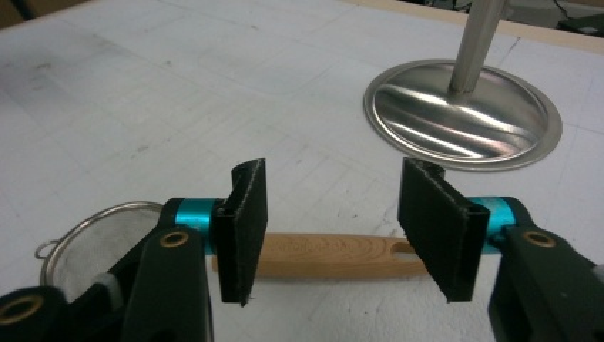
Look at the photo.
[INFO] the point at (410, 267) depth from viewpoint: 0.151 m
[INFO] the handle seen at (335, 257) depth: 0.150 m
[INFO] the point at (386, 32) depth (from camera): 0.352 m
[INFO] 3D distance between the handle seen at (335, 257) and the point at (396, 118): 0.131 m
